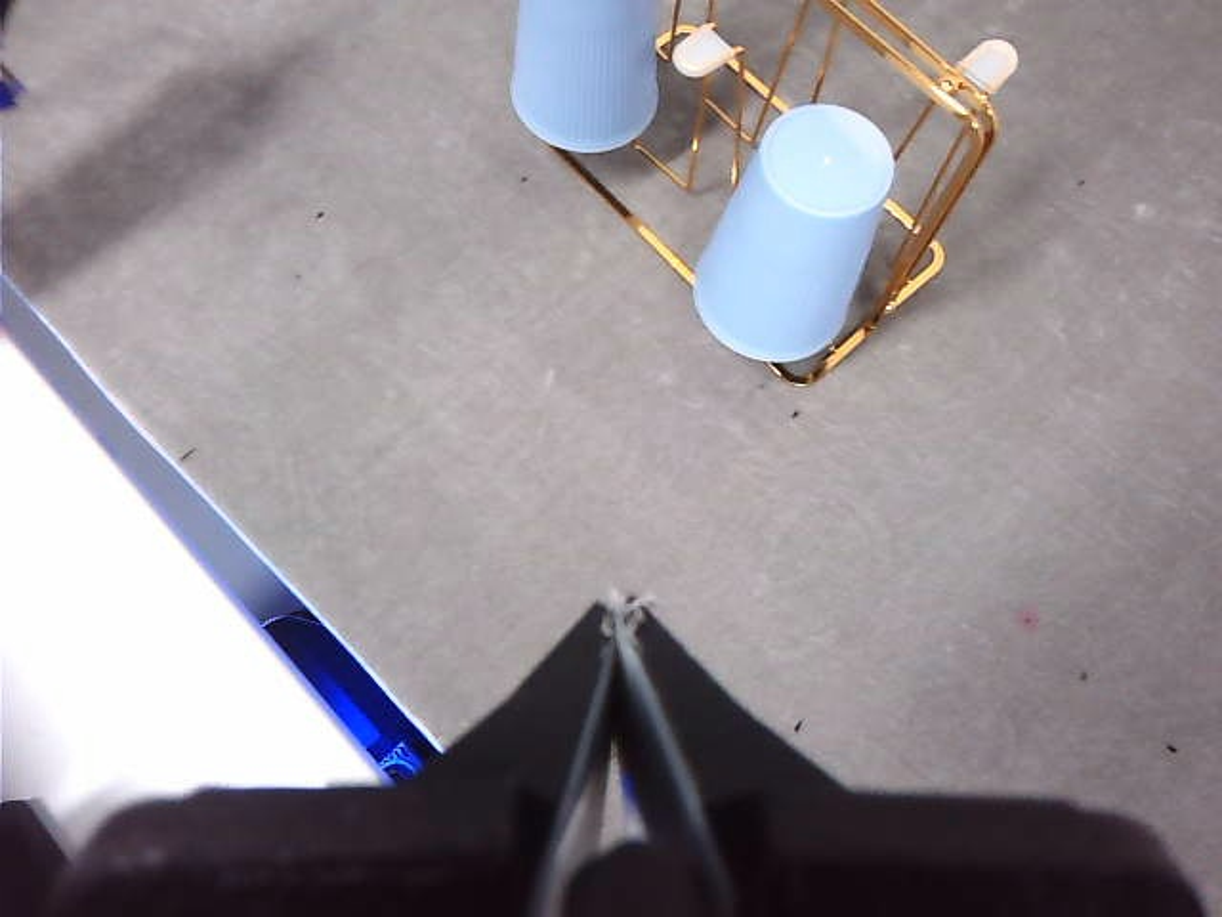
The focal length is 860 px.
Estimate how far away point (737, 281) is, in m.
0.396
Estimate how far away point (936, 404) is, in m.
0.483
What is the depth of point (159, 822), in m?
0.054
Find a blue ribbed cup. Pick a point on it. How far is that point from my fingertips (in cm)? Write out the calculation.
Where the fingertips would meet: pixel (632, 662), depth ≈ 12.3 cm
Blue ribbed cup: pixel (583, 90), depth ≈ 43.2 cm
Ahead = object depth − fingertip depth = 43.2 − 12.3 = 30.9 cm
Right of the fingertips ≈ -2.2 cm
Down from the fingertips ≈ -21.3 cm
Total distance = √(ahead² + right² + down²) = √(30.9² + (-2.2)² + (-21.3)²) = 37.6 cm
